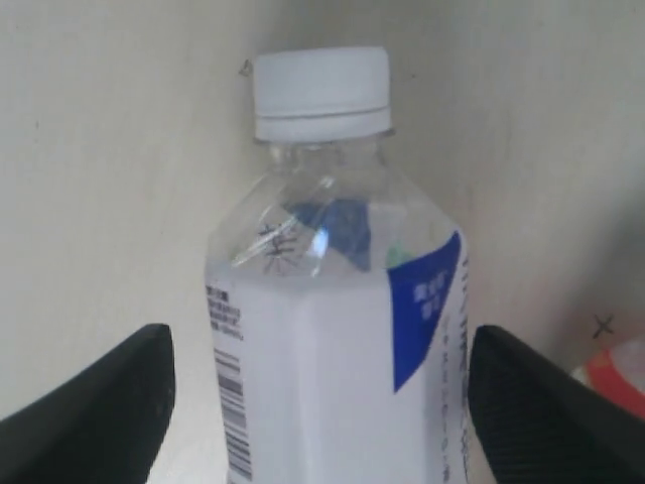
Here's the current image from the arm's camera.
depth to the spot at pixel (x=97, y=155): 14.8 centimeters
the spot at pixel (x=585, y=453) to the spot at pixel (x=374, y=133) straight line: 6.7 centimeters
Euclidean the spot at pixel (x=97, y=155)–the spot at pixel (x=235, y=136): 4.1 centimeters
depth of the spot at pixel (x=579, y=138): 14.6 centimeters
the spot at pixel (x=42, y=103) compared to the spot at pixel (x=374, y=133), nearer: the spot at pixel (x=374, y=133)
viewer distance to the spot at pixel (x=235, y=136): 14.6 centimeters
the spot at pixel (x=585, y=453)/the spot at pixel (x=288, y=317) farther from lens: the spot at pixel (x=288, y=317)
